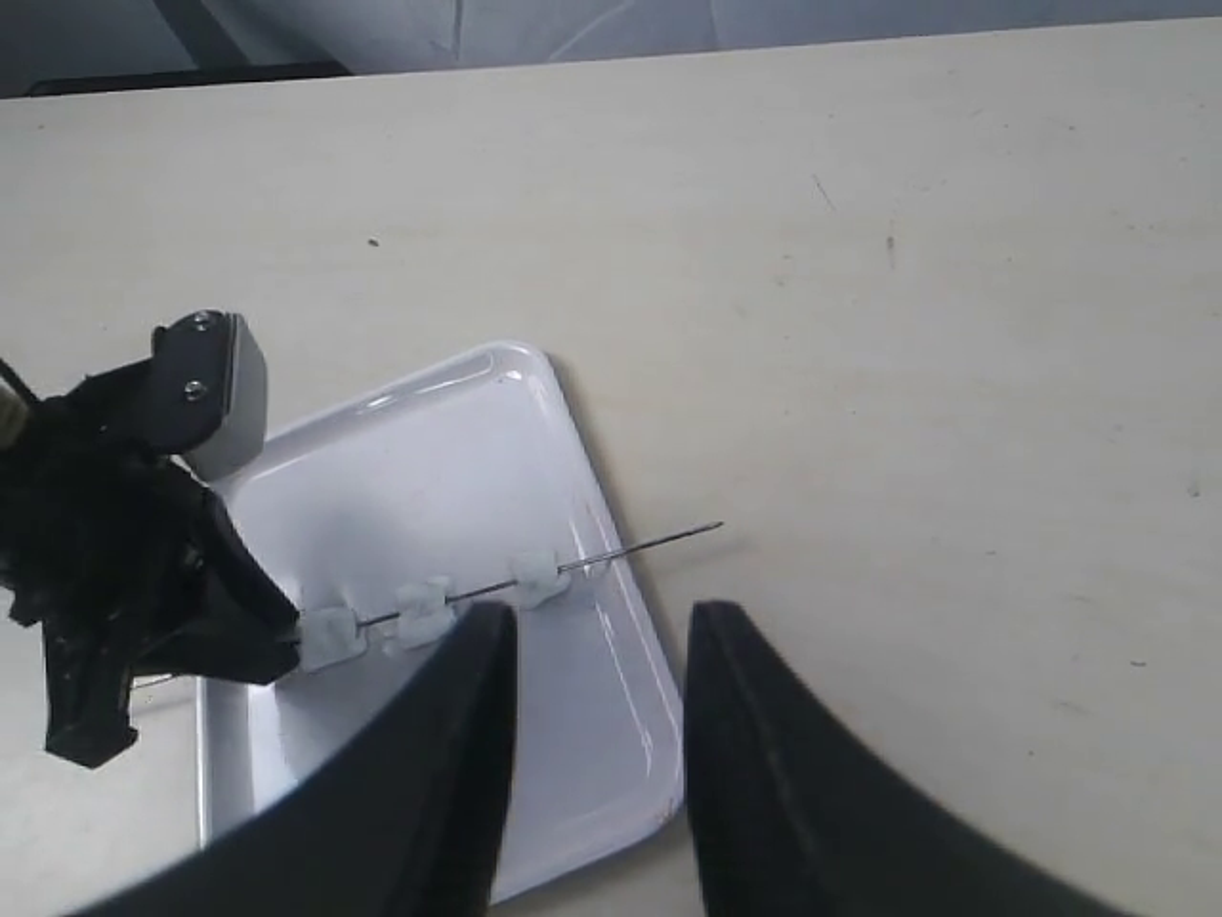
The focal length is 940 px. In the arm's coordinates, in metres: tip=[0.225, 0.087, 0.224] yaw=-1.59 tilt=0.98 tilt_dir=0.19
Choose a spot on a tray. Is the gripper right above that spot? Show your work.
Tray: at (455, 469)
Spot straight below the gripper: (805, 913)
Gap right in the image ≈ -0.152 m
Gap up in the image ≈ 0.200 m
Image right, in the arm's axes = (cos(yaw), sin(yaw)) = (cos(-1.59), sin(-1.59)) = (-0.019, -1.000)
Image up, in the arm's axes = (-sin(yaw), cos(yaw)) = (1.000, -0.019)
Move = gap right × image right + gap up × image up = -0.152 × (-0.019, -1.000) + 0.200 × (1.000, -0.019) = (0.203, 0.148) m
Goal = tip + move = (0.225, 0.087) + (0.203, 0.148) = (0.428, 0.235) m
Length of the move = √(0.203² + 0.148²) = 0.251 m
Lined up (within 0.02 m)? 0.251 ≥ 0.02, so no
